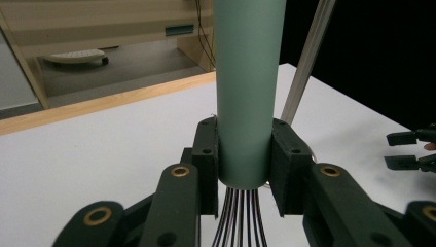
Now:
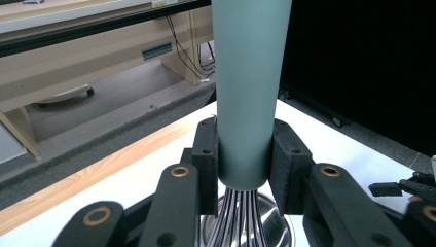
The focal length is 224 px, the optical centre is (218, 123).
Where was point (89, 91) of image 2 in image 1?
[104, 59]
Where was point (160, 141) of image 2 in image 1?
[192, 84]
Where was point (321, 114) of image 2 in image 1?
hidden
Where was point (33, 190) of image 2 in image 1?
hidden
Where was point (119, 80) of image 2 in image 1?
[134, 55]
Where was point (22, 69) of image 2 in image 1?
[51, 19]
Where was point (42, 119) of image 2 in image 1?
[55, 77]
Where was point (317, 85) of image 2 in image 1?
hidden
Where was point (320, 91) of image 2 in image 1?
hidden
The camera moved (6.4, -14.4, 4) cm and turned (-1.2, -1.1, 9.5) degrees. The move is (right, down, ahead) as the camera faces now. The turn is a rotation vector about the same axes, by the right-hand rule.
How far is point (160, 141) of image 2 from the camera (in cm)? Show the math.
Match in image 1: (192, 84)
Lens distortion: small
With the camera's turn undone = (192, 84) rotated by (1.2, 1.1, -9.5) degrees = (190, 84)
Shift in y = 84 - 141 = -57 px
Pixels from centre = 84 - 123 = -39 px
Depth = (focal length · move down - pixels from centre · move ahead) / shift = (224 · (-14.4) - (-39) · 4) / (-57) = (-3225.6 - (-156)) / (-57) = -3069.6 / (-57) = 53.9 cm
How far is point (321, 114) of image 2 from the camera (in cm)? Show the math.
Match in image 1: hidden, so can't triangulate
Estimated depth ≈ 162.7 cm
